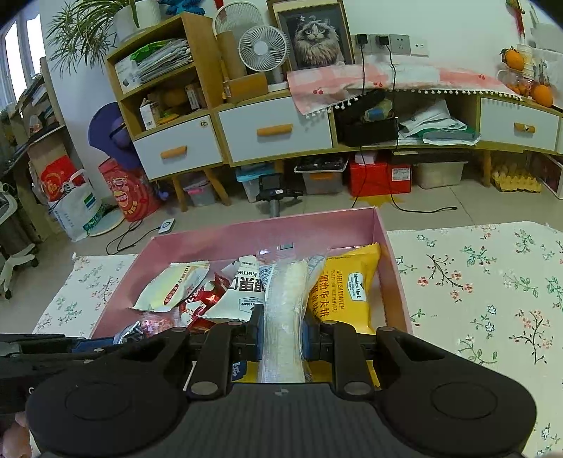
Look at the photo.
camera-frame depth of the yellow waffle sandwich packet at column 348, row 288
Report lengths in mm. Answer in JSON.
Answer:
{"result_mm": 158}
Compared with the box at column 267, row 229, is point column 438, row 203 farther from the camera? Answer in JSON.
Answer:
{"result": true}
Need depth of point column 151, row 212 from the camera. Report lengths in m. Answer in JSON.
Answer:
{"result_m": 1.195}
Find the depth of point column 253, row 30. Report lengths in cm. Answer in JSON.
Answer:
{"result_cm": 67.4}
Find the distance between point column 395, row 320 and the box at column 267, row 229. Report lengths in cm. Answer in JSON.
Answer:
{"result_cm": 14.9}
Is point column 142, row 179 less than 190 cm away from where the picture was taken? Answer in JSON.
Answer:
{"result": true}
